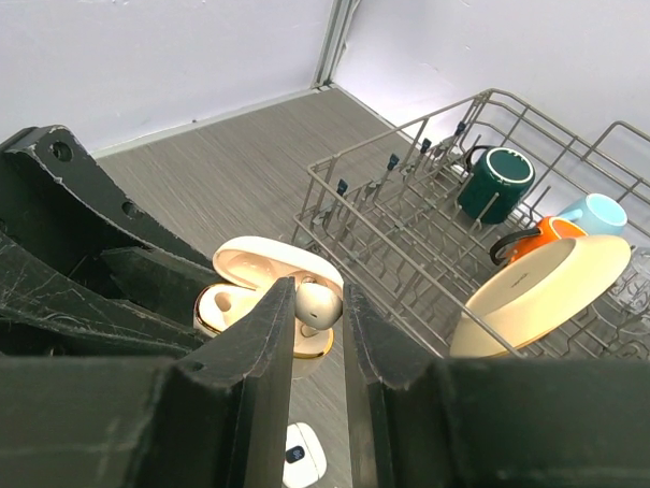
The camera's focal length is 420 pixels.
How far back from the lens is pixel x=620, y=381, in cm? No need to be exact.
3 centimeters
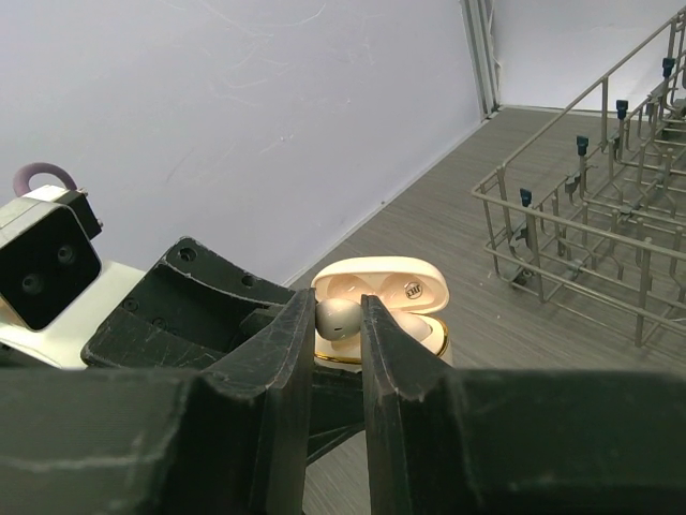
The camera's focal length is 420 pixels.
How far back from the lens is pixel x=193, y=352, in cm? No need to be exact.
17 centimeters
